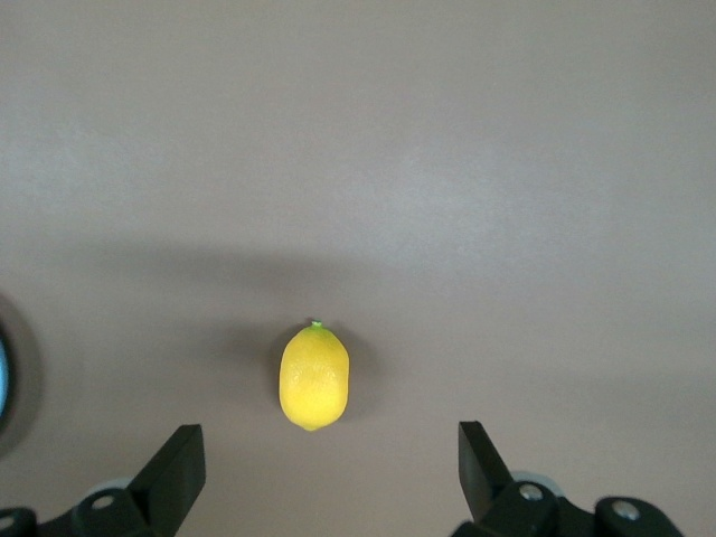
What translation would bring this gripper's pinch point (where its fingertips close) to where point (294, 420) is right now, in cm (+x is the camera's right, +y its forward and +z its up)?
(-4.3, 18.8, -6.2)

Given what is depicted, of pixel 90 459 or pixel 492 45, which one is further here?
pixel 90 459

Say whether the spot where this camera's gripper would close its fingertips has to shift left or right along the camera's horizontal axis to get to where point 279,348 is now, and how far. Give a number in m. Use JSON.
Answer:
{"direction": "left", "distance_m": 0.065}

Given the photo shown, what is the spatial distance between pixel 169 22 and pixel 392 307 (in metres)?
0.321

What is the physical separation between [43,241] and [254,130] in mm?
220

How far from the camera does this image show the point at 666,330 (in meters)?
0.398

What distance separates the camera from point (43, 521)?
1.326 feet

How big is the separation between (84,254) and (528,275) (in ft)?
1.338

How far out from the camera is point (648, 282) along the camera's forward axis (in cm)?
39.4

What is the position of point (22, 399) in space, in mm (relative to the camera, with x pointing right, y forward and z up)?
(-320, 406, -123)

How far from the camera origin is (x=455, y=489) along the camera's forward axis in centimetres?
41.1

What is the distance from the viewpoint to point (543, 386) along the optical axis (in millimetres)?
402

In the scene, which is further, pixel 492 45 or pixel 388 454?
pixel 388 454

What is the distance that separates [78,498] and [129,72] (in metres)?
0.403

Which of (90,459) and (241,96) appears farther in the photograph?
(90,459)

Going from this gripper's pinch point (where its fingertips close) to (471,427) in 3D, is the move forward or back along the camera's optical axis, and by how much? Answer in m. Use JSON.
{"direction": "back", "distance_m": 0.022}

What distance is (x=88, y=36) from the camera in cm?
38.0

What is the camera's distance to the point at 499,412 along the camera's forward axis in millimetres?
405

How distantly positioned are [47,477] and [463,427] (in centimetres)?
45.5

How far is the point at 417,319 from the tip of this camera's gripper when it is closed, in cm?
24.3

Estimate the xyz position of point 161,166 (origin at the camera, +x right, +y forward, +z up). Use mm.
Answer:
(-180, 389, 94)

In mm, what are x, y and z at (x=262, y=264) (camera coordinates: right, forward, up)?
(-90, 395, 5)

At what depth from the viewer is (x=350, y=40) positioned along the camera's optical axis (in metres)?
0.379

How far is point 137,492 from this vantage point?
4.40 inches

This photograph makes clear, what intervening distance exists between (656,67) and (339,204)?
30.5 centimetres
